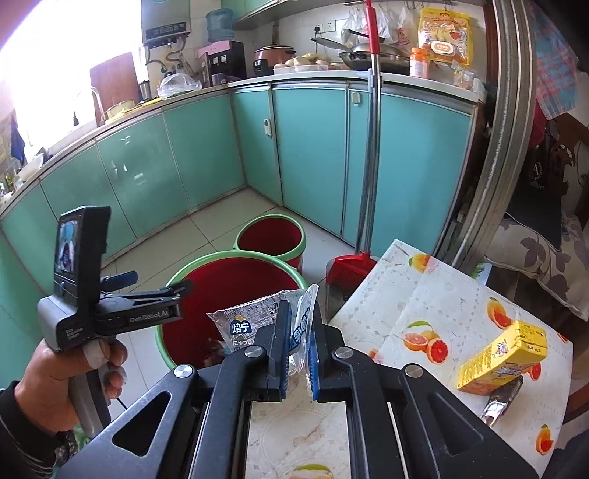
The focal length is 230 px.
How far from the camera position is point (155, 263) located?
3.493ft

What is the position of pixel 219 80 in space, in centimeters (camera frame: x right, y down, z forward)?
(-46.6, -103.6, 106.0)

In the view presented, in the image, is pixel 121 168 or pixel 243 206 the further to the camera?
pixel 243 206

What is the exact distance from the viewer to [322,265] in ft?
3.227

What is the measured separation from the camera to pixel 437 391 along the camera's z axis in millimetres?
49

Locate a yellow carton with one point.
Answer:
(504, 353)

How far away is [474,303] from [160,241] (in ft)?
4.719

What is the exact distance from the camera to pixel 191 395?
54mm

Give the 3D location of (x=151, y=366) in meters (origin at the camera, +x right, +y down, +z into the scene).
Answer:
(-0.547, 0.450, 0.656)

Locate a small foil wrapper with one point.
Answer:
(500,401)

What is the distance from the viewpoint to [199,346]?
385 millimetres

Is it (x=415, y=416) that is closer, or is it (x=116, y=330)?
(x=415, y=416)

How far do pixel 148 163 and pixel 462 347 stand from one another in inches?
56.41

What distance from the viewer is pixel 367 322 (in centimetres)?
30.6

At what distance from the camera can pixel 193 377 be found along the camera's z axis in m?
0.060

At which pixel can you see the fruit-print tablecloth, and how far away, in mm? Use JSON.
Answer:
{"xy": [423, 302], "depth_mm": 314}

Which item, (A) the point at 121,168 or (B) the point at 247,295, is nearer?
(B) the point at 247,295

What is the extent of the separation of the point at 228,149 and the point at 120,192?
0.715 meters

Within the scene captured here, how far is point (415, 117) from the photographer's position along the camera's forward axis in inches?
19.60

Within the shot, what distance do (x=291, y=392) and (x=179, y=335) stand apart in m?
0.212
